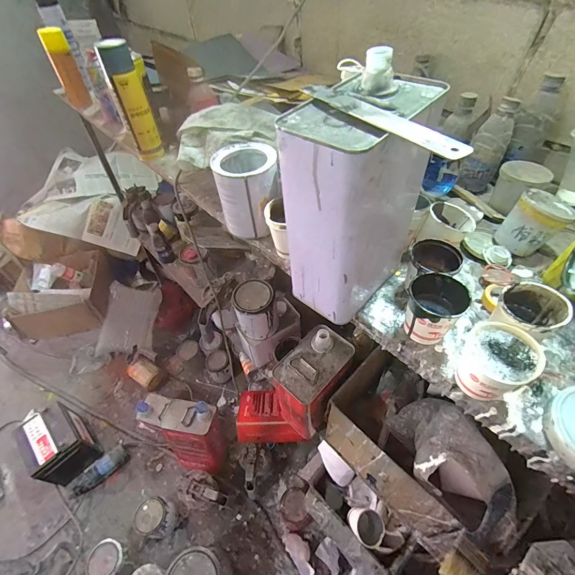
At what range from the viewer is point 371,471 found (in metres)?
0.654

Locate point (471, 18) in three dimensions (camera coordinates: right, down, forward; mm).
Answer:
(357, -522, 610)

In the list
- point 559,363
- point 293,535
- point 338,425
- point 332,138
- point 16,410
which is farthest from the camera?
point 16,410

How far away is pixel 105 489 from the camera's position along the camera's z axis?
1159 mm

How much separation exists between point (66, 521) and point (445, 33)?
1780 mm

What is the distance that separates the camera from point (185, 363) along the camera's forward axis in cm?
143.2

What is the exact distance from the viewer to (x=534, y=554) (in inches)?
17.08

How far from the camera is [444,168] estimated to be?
592mm

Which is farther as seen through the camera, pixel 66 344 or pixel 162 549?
pixel 66 344

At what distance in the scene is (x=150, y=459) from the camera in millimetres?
1222

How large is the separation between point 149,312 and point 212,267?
562mm

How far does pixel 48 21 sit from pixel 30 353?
1.328 metres

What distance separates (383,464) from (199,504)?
741 mm

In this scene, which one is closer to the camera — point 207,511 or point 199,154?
point 199,154

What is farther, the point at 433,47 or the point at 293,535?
the point at 293,535

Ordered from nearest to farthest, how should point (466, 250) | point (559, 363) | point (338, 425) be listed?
point (559, 363) < point (466, 250) < point (338, 425)

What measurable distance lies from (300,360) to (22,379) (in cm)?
156.0

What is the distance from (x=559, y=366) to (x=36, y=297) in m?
1.611

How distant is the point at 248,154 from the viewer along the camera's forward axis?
0.553 metres

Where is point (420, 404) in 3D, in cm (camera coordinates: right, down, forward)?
(28.2, 24.7, 66.6)

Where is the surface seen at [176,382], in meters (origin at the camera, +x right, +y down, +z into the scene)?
(-0.505, 0.432, 1.425)

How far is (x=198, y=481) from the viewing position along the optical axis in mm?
1040

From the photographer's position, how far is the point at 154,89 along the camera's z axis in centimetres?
79.8
